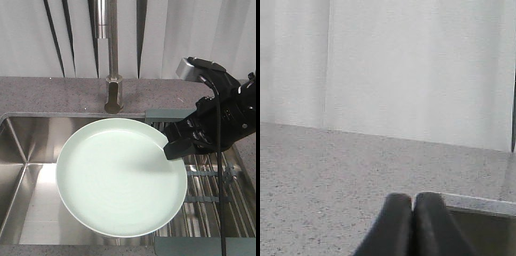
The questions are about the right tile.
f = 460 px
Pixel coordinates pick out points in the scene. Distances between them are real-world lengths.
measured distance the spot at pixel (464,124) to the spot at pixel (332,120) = 0.194 metres.
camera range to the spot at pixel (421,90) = 0.630 metres.
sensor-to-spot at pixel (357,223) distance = 0.435 metres.
